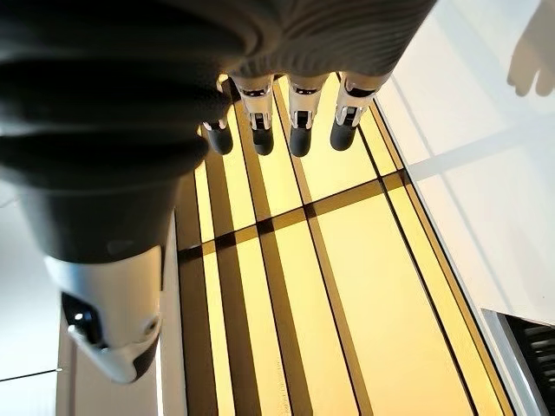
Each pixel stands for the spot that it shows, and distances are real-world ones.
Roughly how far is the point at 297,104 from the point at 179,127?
0.103m

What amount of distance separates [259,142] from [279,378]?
73.6cm

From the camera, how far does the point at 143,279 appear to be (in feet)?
0.243

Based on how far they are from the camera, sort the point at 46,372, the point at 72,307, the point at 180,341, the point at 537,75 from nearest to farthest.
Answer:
the point at 72,307 < the point at 537,75 < the point at 46,372 < the point at 180,341

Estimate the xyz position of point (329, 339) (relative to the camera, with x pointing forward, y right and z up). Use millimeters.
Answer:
(719, 172, -309)

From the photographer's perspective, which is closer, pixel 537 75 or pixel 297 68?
pixel 297 68

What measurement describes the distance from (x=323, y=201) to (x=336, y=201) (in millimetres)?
37

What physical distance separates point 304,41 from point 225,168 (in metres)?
0.911

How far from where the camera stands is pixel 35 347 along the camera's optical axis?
25.17 inches

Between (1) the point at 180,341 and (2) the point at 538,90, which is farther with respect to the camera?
(1) the point at 180,341

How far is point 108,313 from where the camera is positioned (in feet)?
0.243

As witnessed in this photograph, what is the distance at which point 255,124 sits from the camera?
0.168m

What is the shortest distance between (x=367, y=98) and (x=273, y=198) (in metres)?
0.747

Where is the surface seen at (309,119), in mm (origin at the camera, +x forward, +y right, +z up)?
(161, 26, 60)

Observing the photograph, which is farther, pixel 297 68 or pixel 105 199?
pixel 297 68

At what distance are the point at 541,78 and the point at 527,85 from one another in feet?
0.041

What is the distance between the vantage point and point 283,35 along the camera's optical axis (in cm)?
6.5

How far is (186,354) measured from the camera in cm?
86.1

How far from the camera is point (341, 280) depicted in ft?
2.441

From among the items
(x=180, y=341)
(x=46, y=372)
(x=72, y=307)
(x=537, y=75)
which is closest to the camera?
(x=72, y=307)

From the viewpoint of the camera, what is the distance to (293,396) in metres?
0.728

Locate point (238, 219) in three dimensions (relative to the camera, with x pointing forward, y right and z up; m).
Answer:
(0.892, -0.083, 0.005)

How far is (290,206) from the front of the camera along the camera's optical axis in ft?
2.744
